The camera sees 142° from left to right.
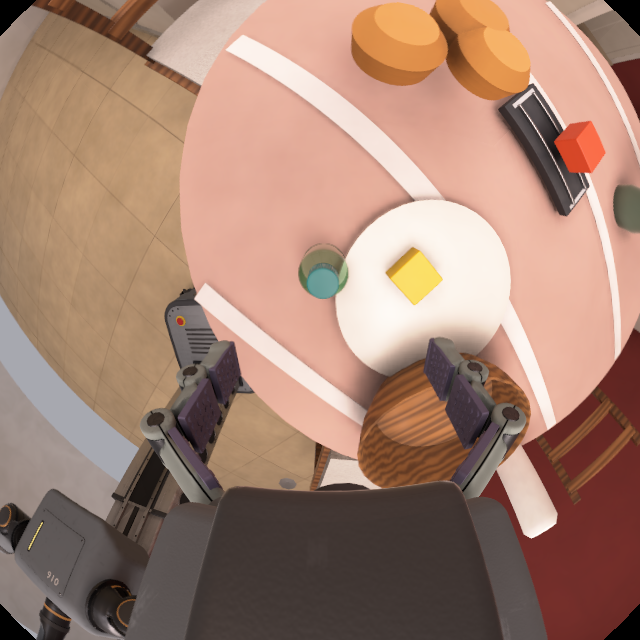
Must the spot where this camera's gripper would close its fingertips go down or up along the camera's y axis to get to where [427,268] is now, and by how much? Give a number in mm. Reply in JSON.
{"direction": "up", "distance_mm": 81}

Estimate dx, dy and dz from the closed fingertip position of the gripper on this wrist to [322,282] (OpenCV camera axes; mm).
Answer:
(-4, -59, 124)

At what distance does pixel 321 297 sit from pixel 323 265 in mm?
34

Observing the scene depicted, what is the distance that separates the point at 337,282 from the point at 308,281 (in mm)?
30

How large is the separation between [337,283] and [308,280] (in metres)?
0.030

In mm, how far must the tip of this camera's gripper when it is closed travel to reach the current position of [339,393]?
312

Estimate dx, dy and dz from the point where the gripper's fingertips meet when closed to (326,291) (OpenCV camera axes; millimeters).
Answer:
(0, -50, 128)

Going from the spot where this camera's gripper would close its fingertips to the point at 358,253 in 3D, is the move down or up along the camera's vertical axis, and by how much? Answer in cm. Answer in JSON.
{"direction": "up", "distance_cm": 10.4}

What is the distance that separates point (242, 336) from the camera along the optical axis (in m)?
0.388

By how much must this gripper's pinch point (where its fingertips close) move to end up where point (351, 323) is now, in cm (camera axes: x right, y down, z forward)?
(3.7, -1.5, 21.4)

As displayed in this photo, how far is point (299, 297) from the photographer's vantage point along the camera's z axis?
0.362 m

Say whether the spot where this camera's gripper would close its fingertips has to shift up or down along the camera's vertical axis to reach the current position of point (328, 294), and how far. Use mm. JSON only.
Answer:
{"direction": "up", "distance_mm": 47}

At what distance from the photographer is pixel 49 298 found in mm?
1200

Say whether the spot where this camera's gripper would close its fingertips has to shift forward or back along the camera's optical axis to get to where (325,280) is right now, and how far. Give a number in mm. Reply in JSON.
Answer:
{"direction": "forward", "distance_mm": 123}

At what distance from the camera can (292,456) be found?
169.1cm

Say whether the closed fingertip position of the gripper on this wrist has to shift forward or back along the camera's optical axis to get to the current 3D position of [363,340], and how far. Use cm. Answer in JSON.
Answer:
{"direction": "forward", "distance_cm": 22.2}

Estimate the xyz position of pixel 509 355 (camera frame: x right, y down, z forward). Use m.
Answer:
(0.363, 0.068, 0.398)

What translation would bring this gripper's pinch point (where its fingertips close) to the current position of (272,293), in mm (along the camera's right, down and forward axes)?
(-74, -58, 222)

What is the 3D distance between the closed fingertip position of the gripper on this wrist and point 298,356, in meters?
0.272

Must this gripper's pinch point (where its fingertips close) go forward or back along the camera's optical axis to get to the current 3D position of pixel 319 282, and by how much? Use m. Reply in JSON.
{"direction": "forward", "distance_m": 0.124}
